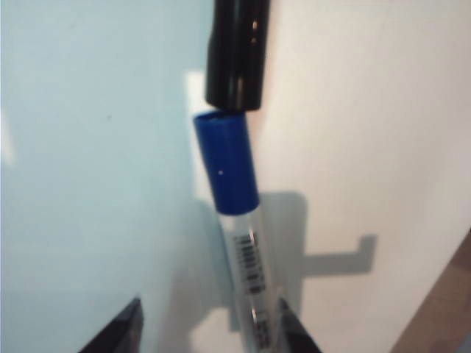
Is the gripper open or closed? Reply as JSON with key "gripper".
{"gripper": "open"}

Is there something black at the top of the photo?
Yes, a black cylindrical object is at the top.

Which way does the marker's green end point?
It's blue, not green; it points up.

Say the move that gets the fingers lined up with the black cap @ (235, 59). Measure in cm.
0.7 cm to the right and 6.3 cm up in the end effector's frame.

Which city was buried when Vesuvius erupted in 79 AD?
Pompeii was buried by the eruption, along with nearby towns such as Herculaneum.

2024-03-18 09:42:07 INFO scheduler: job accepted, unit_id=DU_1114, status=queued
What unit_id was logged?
DU_1114

